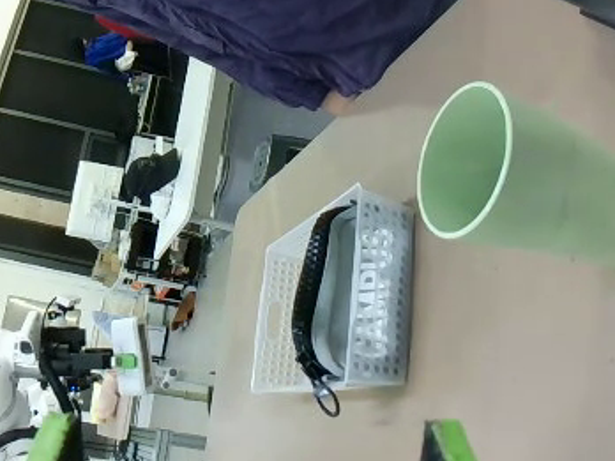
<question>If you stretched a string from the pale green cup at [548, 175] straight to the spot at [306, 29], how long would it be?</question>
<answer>~57.1 cm</answer>
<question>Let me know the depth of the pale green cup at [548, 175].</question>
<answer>~30.7 cm</answer>
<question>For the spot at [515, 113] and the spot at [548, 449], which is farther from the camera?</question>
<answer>the spot at [548, 449]</answer>
